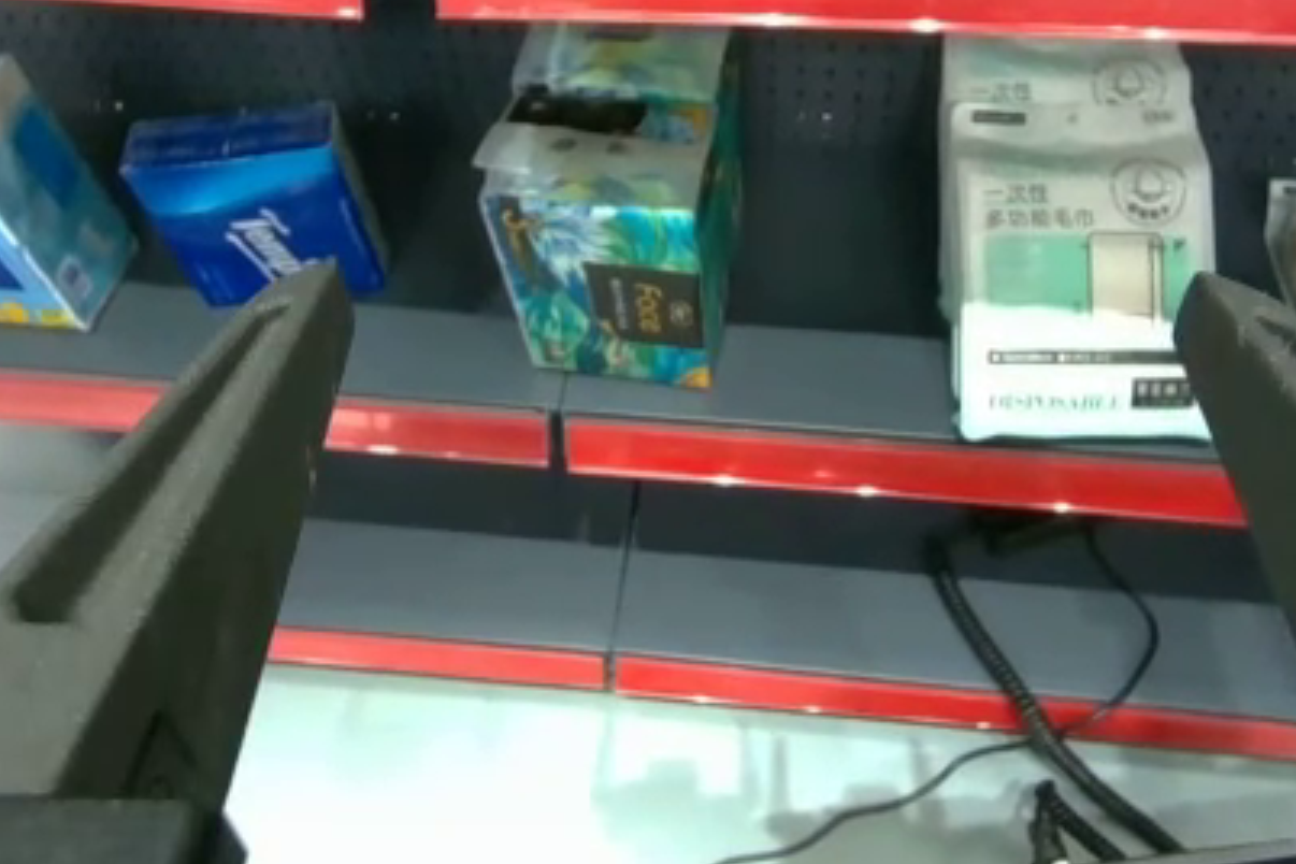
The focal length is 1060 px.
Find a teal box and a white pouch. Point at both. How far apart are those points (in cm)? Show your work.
Teal box: pixel (614, 191), depth ≈ 62.3 cm
White pouch: pixel (1075, 240), depth ≈ 72.4 cm
Gap in the image plane ≈ 30.7 cm
Depth gap = 72.4 − 62.3 = 10.1 cm
Straight-line distance = √(gap in the image plane² + depth gap²) = √(30.7² + 10.1²) = 32.3 cm
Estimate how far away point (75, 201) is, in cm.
78.9
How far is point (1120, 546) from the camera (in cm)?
109.8
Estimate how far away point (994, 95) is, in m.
0.78
